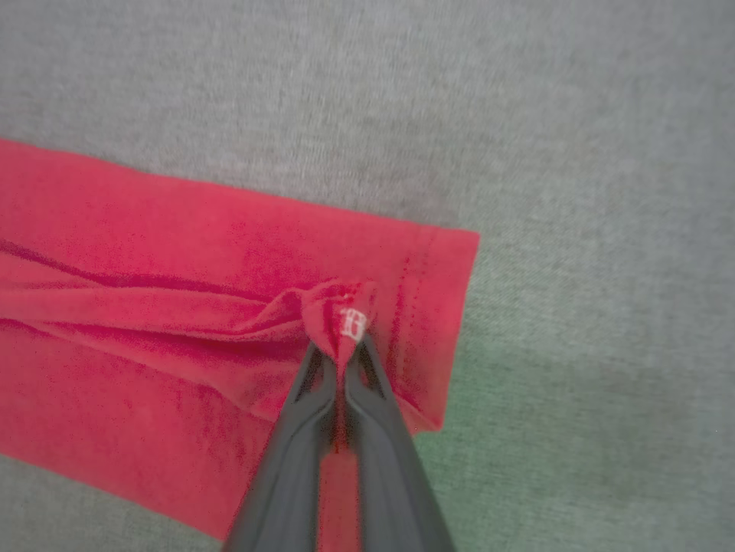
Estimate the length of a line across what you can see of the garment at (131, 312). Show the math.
Real size ≈ 11.5 cm
Edges: (96, 486), (159, 176)
Apparent size = √((159 − 96)² + (486 − 176)²) = 316 px
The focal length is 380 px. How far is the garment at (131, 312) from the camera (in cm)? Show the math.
Depth = focal length × real size ÷ apparent size = 380 × 11.5 ÷ 316 = 13.8 cm
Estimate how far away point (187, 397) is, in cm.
13.3
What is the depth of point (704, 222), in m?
0.129
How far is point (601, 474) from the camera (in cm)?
12.0
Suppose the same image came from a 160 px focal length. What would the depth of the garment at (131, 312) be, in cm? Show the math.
Depth = focal length × real size ÷ apparent size = 160 × 11.5 ÷ 316 = 5.8 cm
